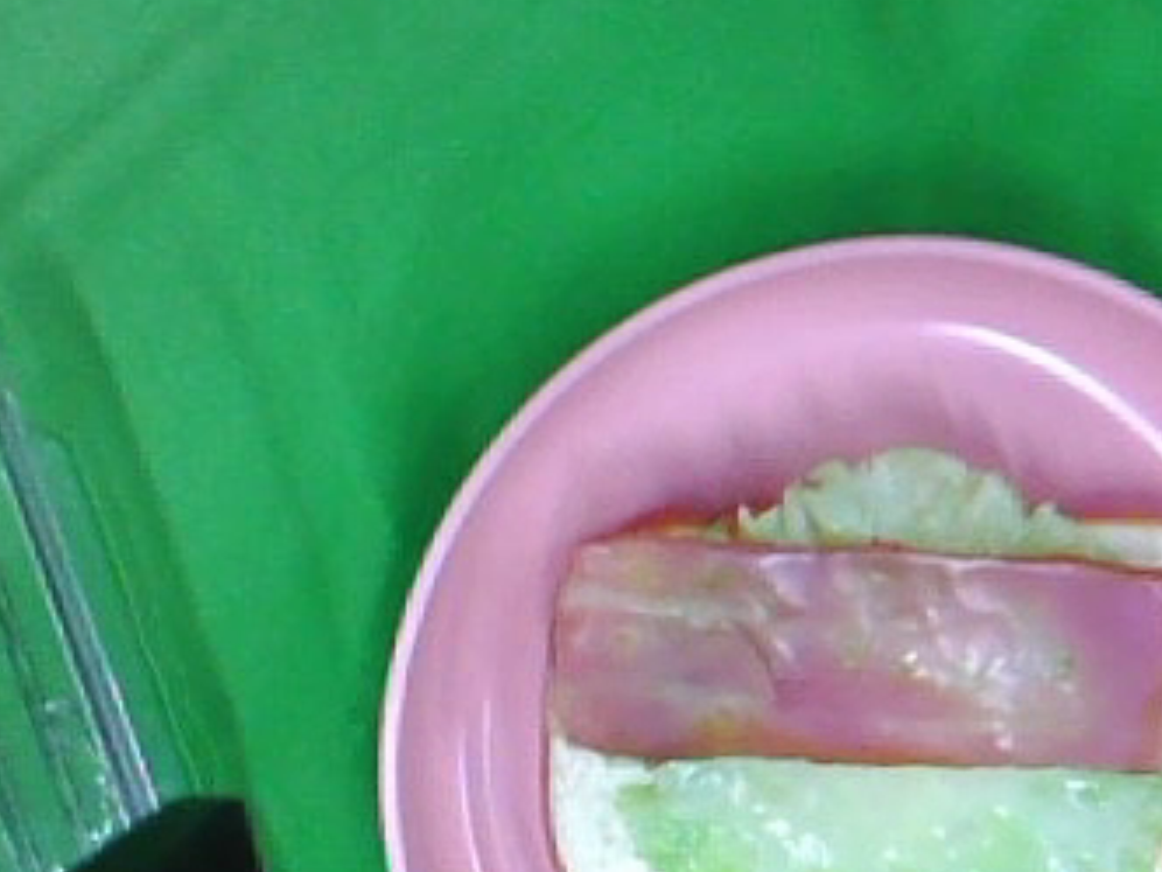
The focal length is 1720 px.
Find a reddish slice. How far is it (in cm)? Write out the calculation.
Pixel: (894, 656)
Edges: (862, 763), (867, 553)
Size in pixels = sqrt((867 - 862)**2 + (763 - 553)**2) = 210 px
Real size ~ 4.2 cm
Distance = focal length * real size / size in pixels = 1720 * 4.2 / 210 = 34.4 cm
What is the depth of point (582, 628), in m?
0.344
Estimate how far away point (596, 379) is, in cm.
34.5
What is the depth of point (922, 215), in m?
0.382
